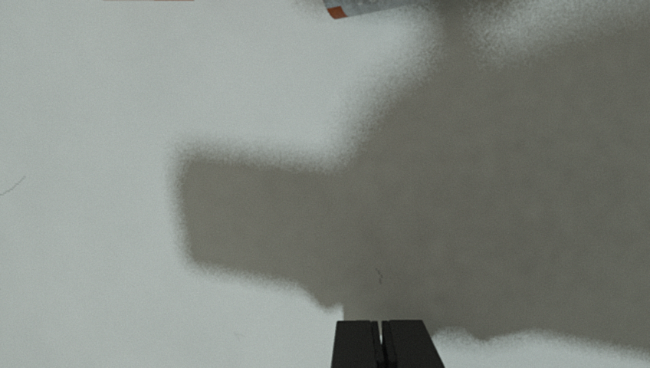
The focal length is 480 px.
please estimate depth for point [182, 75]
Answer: 14.2 centimetres.
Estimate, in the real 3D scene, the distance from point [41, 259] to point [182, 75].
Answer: 10.8 centimetres.
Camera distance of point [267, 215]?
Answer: 14.8 centimetres.
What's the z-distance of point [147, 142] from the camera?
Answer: 15.5 centimetres.
